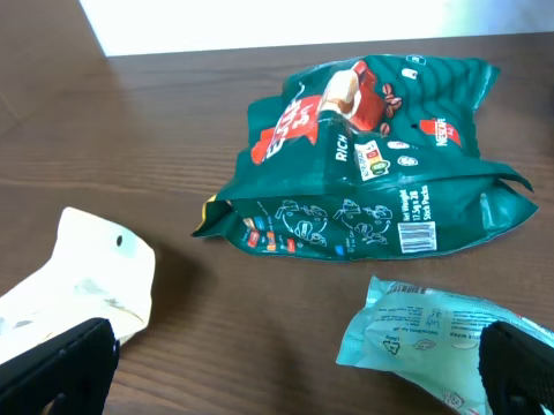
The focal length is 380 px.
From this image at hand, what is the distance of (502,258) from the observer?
0.26 metres

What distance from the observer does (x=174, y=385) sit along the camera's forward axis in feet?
0.78

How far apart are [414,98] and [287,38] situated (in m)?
0.35

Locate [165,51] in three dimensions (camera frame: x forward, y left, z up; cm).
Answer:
(67.0, 19.5, 27.6)

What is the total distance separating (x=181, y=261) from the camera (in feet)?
1.02

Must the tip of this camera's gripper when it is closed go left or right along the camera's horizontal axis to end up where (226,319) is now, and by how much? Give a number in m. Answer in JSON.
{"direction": "left", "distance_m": 0.039}

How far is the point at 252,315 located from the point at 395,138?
0.530 ft

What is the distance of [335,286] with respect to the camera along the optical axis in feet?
0.87

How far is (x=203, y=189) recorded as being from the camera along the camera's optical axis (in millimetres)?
371

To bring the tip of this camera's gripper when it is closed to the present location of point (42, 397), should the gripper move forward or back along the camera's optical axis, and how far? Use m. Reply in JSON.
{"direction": "back", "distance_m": 0.021}

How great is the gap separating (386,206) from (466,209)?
0.168 ft

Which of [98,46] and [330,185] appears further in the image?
[98,46]

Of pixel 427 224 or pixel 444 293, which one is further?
pixel 427 224

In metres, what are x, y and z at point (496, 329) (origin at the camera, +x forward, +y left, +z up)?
(0.084, -0.051, -0.028)

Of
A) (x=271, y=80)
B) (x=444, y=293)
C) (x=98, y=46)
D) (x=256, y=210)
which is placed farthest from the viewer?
(x=98, y=46)

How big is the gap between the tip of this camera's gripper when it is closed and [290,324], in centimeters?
16.2

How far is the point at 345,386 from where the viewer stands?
0.709 ft

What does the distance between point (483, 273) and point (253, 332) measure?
0.16 meters

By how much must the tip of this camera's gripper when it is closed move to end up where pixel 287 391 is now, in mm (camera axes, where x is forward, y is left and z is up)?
(126, -3, -75)

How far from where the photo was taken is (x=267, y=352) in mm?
240

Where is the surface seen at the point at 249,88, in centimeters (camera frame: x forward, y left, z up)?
(51.3, 3.6, 16.3)

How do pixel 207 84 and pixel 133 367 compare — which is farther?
pixel 207 84

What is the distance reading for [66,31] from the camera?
2.033 feet

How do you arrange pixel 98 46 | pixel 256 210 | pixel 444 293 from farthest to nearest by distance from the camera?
1. pixel 98 46
2. pixel 256 210
3. pixel 444 293

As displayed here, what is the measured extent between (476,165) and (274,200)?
0.13m

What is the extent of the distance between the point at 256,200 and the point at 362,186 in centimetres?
7.3

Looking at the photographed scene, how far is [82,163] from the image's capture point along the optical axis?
0.45 m
